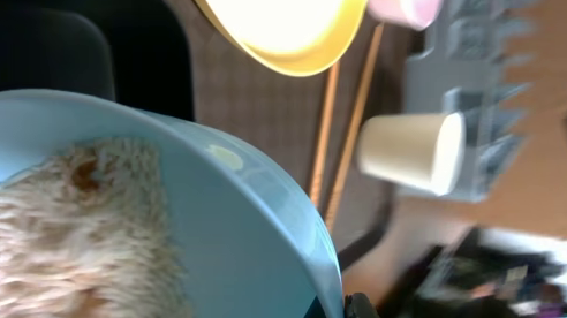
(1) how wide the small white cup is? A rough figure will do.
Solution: Around 64 mm across.
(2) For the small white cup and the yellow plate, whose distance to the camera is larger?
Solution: The small white cup is the more distant one.
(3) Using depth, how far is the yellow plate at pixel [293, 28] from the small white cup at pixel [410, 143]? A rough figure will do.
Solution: It comes to 141 mm.
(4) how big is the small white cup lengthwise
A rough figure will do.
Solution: It's about 104 mm long.
